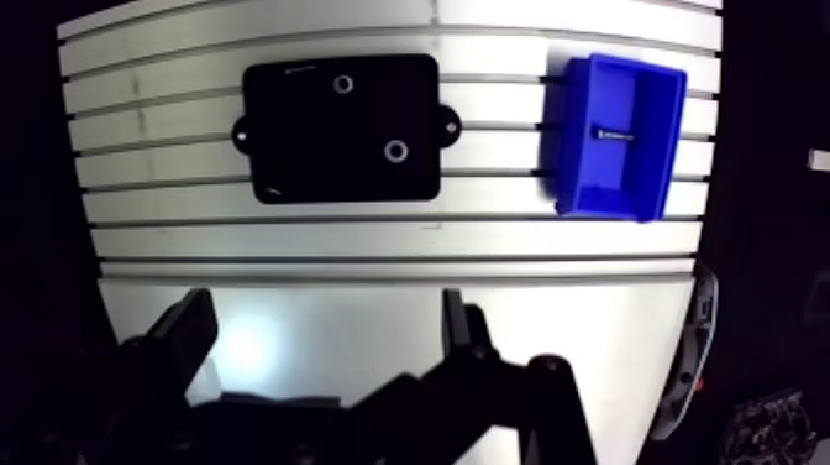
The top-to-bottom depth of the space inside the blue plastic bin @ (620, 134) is 7.1 cm.
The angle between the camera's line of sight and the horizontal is 70 degrees.
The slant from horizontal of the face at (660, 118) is 82 degrees.
